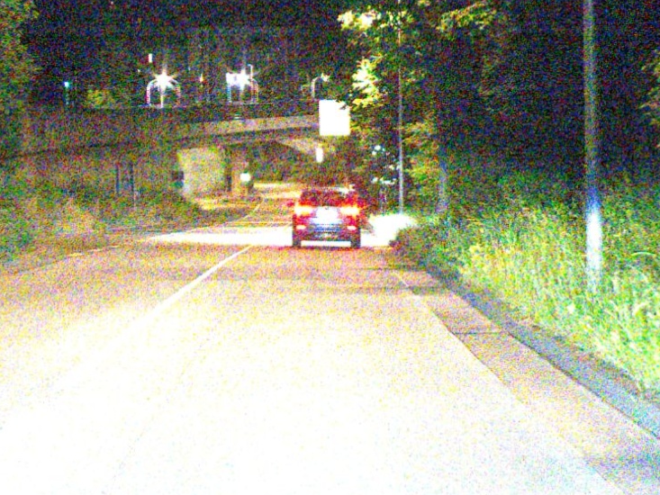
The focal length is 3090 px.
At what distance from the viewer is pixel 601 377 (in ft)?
75.5

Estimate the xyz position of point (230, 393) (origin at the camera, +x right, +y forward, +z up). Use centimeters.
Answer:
(-70, 2174, -102)

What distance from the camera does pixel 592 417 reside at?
64.5 feet

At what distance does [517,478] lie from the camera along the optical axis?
51.4 ft

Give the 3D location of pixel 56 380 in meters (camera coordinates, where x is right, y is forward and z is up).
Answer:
(-2.03, 22.87, -0.98)

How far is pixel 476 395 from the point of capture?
21.6 meters

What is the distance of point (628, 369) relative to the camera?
22.1 meters

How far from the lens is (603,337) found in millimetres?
24610

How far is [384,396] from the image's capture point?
21.2 m

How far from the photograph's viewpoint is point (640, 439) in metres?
17.9

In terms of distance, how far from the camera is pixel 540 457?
16.8m
